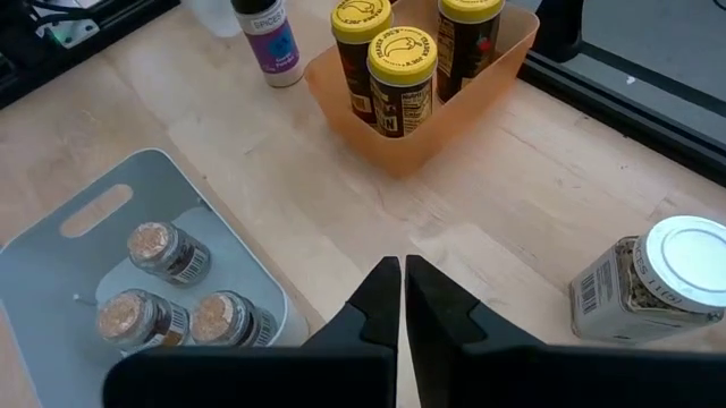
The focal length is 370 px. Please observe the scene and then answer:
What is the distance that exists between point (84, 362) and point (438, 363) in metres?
0.286

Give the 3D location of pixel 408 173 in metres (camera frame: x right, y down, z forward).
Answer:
(0.039, -0.029, 0.330)

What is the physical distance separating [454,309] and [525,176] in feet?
0.919

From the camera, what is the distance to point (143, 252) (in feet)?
0.859

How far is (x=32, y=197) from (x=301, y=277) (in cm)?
31.6

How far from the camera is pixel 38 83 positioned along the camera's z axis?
0.472 meters

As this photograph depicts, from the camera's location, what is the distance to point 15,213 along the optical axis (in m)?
0.375

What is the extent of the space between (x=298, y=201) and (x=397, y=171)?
94mm

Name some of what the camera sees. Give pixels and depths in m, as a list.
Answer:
- white-lidded jar [669,273]: 0.165 m

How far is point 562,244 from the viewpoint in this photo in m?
0.286

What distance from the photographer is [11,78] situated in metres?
0.457

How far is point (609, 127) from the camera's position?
33.0cm

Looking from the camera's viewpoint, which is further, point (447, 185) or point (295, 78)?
point (295, 78)

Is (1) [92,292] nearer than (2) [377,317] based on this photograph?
No

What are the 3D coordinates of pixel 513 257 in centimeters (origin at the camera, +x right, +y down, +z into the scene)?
(11.6, 4.1, 28.6)

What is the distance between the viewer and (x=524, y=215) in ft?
0.988

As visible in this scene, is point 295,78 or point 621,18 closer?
point 295,78

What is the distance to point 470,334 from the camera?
61 mm
